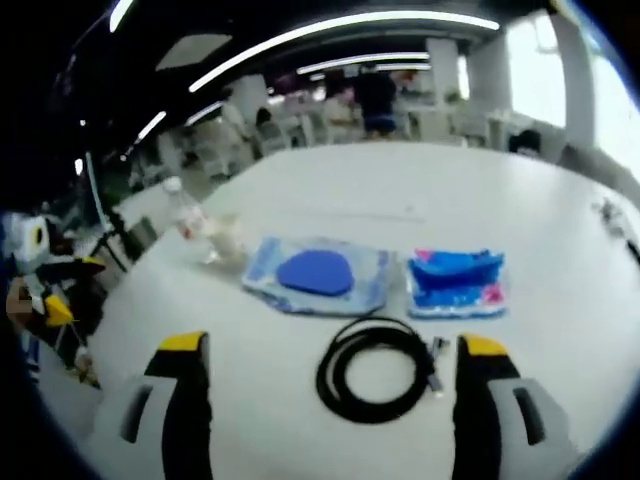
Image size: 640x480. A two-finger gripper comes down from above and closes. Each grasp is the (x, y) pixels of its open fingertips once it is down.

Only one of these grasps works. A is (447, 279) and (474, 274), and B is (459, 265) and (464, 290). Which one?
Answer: B

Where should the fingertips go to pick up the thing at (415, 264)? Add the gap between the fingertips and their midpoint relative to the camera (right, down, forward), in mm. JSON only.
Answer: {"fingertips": [[452, 262], [462, 294]], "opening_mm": 52, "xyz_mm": [157, 41, 225]}

